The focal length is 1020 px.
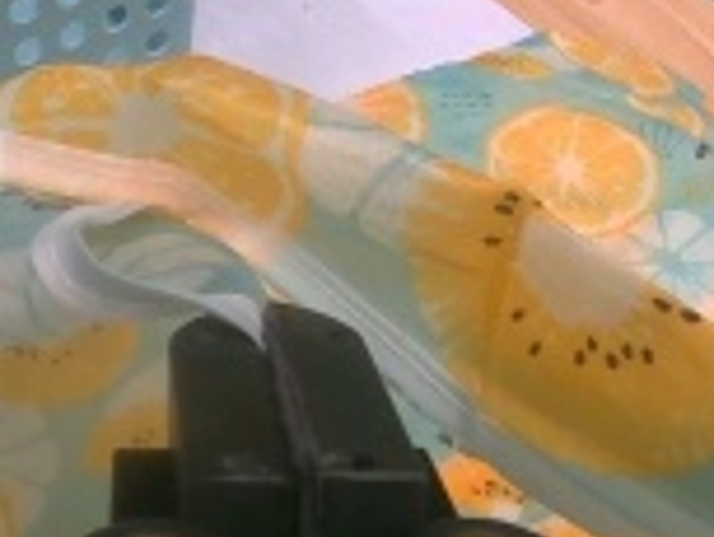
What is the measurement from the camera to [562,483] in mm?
139

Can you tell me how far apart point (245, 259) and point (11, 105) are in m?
0.043

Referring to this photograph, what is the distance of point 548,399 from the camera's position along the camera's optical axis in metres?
0.144

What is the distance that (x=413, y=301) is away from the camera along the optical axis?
0.140 meters

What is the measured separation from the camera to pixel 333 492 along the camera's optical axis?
78 millimetres

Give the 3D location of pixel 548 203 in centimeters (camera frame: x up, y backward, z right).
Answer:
(1.9, -32.5, 5.6)

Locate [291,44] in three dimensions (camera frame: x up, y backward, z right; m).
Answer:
(0.080, -0.369, -0.025)

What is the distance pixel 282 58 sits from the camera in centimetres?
36.3

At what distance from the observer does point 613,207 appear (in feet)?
1.064

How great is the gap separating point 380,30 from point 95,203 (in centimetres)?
25.4

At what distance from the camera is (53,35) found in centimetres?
28.9

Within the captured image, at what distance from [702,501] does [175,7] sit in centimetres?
22.6

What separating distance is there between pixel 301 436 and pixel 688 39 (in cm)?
38.3

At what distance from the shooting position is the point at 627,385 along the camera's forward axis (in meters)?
0.141

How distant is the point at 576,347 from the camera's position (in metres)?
0.141

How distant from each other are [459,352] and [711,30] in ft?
1.102

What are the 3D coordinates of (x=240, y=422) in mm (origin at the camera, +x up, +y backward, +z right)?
(-13, -88, -10)
